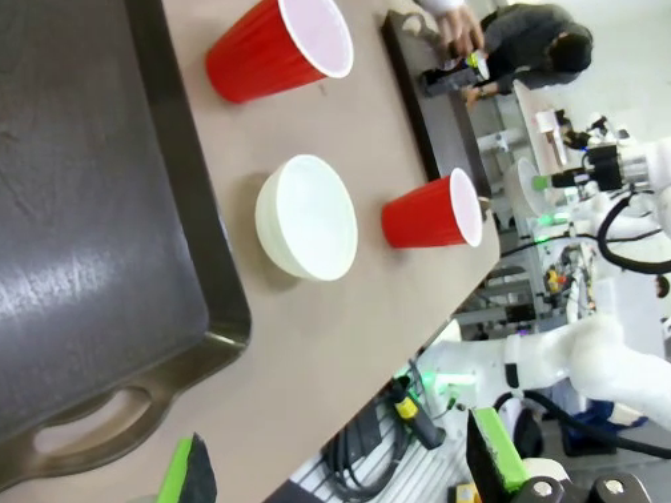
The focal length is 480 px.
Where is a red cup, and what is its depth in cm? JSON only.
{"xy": [278, 40], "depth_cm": 35.1}
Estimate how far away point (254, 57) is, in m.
0.374
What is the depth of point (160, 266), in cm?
34.8
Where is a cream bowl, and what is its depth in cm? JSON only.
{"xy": [309, 217], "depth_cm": 43.5}
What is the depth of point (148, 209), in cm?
34.8
